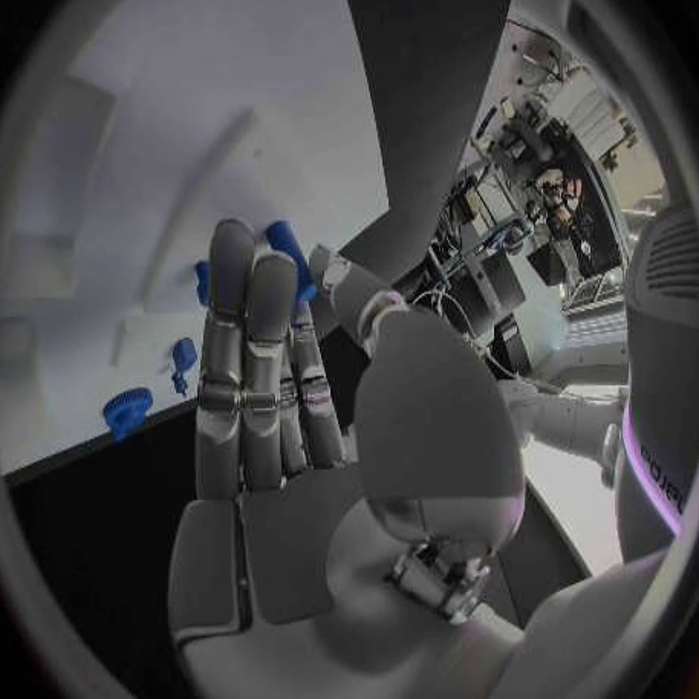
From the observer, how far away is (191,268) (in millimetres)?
94

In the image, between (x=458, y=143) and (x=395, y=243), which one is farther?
(x=395, y=243)

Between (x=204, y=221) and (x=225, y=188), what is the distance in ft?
0.057

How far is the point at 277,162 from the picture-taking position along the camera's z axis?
0.078 meters

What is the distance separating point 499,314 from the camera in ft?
3.495

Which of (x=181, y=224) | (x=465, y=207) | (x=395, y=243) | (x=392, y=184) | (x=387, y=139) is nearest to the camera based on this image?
(x=181, y=224)

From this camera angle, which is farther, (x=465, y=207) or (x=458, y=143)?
(x=465, y=207)

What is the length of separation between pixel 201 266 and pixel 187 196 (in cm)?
4.0

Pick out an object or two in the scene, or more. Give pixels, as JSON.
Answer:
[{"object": "blue peg", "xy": [292, 251]}]

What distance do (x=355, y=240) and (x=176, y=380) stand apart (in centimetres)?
22.3

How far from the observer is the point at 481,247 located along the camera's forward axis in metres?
1.006

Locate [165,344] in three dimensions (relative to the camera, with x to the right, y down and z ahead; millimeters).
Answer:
(-154, -3, 131)

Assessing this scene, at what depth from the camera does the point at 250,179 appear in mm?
76

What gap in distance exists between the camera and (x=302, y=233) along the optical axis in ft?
0.457

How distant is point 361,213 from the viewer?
164mm

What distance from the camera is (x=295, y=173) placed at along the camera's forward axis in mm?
90

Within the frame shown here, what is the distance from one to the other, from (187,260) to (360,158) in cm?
11.2

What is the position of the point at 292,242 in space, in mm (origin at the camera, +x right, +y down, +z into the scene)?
(-33, -51, 112)
